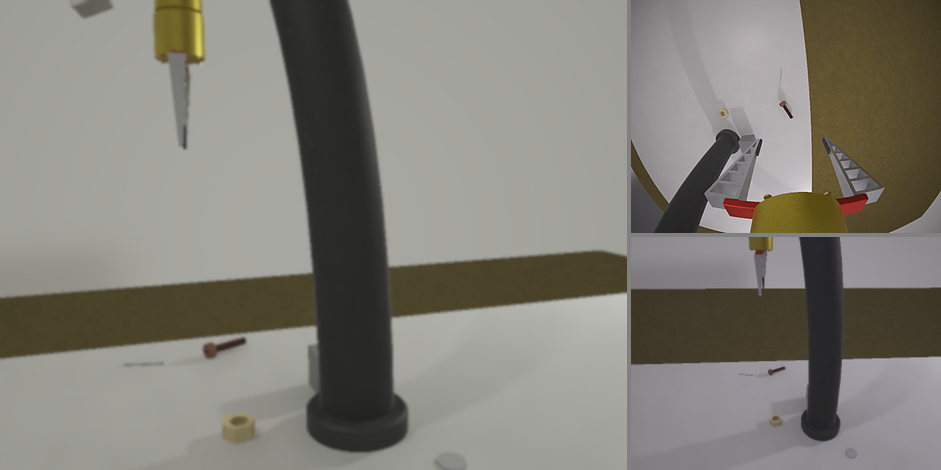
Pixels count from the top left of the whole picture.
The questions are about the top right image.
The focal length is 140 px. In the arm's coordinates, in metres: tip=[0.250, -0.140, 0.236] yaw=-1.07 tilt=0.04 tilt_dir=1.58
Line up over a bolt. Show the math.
Bolt: at (786, 109)
Where the gripper would land: (792, 96)
Gap right in the picture ≈ -0.018 m
Gap up in the picture ≈ -0.032 m
Picture right, in the arm's axes = (cos(yaw), sin(yaw)) = (cos(-1.07), sin(-1.07)) = (0.480, -0.877)
Picture up, in the arm's axes = (-sin(yaw), cos(yaw)) = (0.877, 0.480)
Move = gap right × picture right + gap up × picture up = -0.018 × (0.480, -0.877) + (-0.032) × (0.877, 0.480) = (-0.037, 0.000) m
Target = tip + move = (0.250, -0.140) + (-0.037, 0.000) = (0.213, -0.140) m
Length of the move = √((-0.037)² + 0.000²) = 0.037 m
Lined up already (within 0.02 m)? 0.037 ≥ 0.02, so no
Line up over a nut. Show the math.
Nut: at (725, 111)
Where the gripper would land: (792, 96)
Gap right in the picture ≈ -0.205 m
Gap up in the picture ≈ -0.038 m
Picture right, in the arm's axes = (cos(yaw), sin(yaw)) = (cos(-1.07), sin(-1.07)) = (0.480, -0.877)
Picture up, in the arm's axes = (-sin(yaw), cos(yaw)) = (0.877, 0.480)
Move = gap right × picture right + gap up × picture up = -0.205 × (0.480, -0.877) + (-0.038) × (0.877, 0.480) = (-0.132, 0.162) m
Target = tip + move = (0.250, -0.140) + (-0.132, 0.162) = (0.118, 0.022) m
Length of the move = √((-0.132)² + 0.162²) = 0.209 m
Lined up already (within 0.02 m)? 0.209 ≥ 0.02, so no
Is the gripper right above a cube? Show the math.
Cube: at (746, 142)
Where the gripper would land: (792, 96)
Gap right in the picture ≈ -0.138 m
Gap up in the picture ≈ -0.127 m
Picture right, in the arm's axes = (cos(yaw), sin(yaw)) = (cos(-1.07), sin(-1.07)) = (0.480, -0.877)
Picture up, in the arm's axes = (-sin(yaw), cos(yaw)) = (0.877, 0.480)
Move = gap right × picture right + gap up × picture up = -0.138 × (0.480, -0.877) + (-0.127) × (0.877, 0.480) = (-0.178, 0.060) m
Target = tip + move = (0.250, -0.140) + (-0.178, 0.060) = (0.072, -0.080) m
Length of the move = √((-0.178)² + 0.060²) = 0.188 m
Lined up (within 0.02 m)? 0.188 ≥ 0.02, so no
